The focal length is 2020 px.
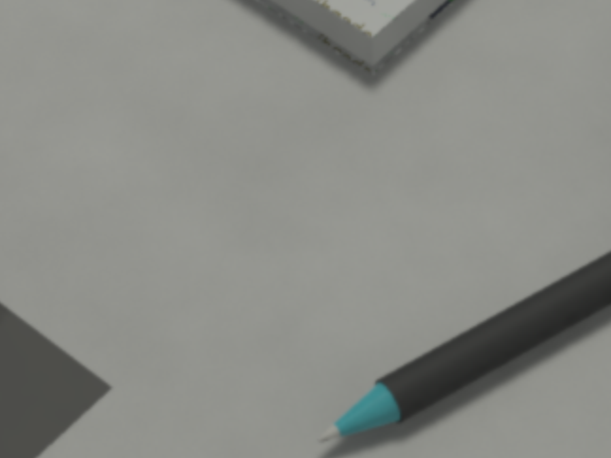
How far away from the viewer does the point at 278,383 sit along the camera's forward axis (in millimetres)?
471

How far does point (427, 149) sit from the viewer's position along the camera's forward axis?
51.1cm

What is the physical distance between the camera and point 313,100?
20.51 inches

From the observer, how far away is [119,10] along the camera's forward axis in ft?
1.771
